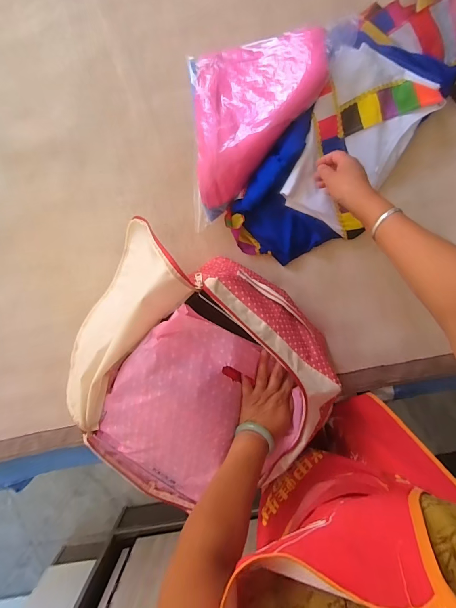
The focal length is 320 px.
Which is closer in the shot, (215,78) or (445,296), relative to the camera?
(445,296)

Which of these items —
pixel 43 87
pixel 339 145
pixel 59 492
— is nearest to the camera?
pixel 339 145

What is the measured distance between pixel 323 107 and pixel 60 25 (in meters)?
0.51

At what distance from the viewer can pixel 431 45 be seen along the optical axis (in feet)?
1.60

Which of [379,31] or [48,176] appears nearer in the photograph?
[379,31]

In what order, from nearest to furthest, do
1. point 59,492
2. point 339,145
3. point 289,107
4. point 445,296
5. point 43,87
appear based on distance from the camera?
point 445,296, point 289,107, point 339,145, point 43,87, point 59,492

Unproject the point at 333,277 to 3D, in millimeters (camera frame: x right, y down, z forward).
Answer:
(217, -58, 636)

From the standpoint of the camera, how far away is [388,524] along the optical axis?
0.26 metres

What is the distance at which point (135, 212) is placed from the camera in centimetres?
64.1

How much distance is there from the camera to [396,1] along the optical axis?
467mm

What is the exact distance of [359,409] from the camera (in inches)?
26.00

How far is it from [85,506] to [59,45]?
1761mm

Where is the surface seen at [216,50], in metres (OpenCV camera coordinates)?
(-0.021, -0.472, 0.545)

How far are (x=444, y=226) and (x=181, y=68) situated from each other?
585mm

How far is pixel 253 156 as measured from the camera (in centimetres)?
51.4

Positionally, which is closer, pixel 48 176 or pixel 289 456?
pixel 289 456

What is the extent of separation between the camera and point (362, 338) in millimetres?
674

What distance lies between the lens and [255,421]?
0.54m

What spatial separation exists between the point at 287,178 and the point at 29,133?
50.4 centimetres

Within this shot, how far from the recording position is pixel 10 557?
1.83m

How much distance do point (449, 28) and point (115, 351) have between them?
0.77 meters

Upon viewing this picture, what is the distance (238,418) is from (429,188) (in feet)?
1.81

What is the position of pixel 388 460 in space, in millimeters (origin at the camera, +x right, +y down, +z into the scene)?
(270, 256, 551)
